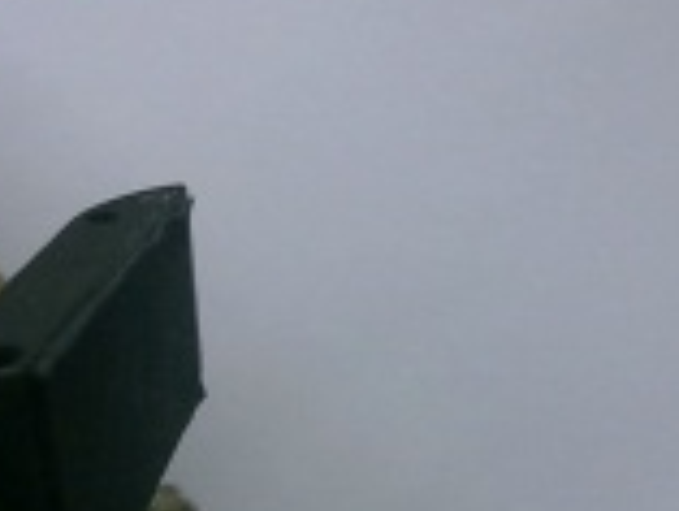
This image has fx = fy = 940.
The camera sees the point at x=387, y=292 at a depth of 0.31m.
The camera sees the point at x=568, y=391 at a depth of 0.28m.
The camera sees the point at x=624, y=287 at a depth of 0.30m.
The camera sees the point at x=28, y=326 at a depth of 0.08m.
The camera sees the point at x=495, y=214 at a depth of 0.33m.
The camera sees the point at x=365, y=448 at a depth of 0.27m.
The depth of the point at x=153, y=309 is 0.09m.
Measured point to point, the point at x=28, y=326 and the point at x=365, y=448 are 0.20m apart.
